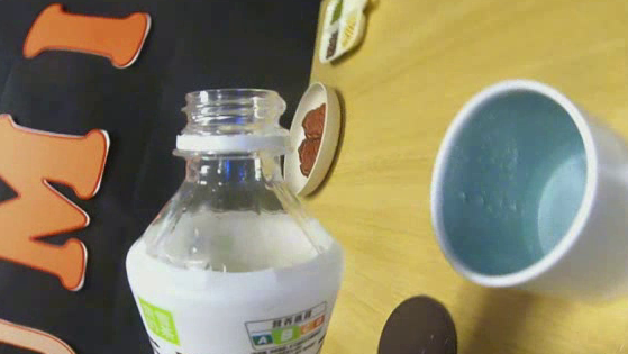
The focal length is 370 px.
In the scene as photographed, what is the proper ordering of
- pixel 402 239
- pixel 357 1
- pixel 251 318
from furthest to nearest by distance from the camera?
pixel 357 1 → pixel 402 239 → pixel 251 318

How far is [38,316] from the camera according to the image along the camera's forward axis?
0.521m

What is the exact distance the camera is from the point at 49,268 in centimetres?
53.5

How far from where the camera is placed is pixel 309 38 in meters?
0.728

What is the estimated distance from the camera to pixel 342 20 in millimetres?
491

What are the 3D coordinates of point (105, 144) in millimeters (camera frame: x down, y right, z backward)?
(-79, -372, -590)

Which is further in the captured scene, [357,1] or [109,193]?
[109,193]

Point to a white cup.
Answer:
(549,192)

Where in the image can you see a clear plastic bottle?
(236, 299)

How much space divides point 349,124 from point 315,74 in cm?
27.9

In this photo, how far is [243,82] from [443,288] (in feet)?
1.941

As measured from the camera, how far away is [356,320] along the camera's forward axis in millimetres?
282

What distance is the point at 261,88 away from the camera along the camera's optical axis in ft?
2.245

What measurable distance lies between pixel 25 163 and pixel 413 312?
2.307ft

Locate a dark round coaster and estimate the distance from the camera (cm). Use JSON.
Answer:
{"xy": [417, 350], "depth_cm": 19.5}

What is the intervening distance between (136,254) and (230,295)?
2.8 cm

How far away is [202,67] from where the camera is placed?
66.2cm

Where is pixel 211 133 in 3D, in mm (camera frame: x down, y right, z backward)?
(-12, -24, -85)

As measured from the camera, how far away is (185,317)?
0.071 metres

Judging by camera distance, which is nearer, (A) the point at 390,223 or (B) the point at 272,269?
(B) the point at 272,269
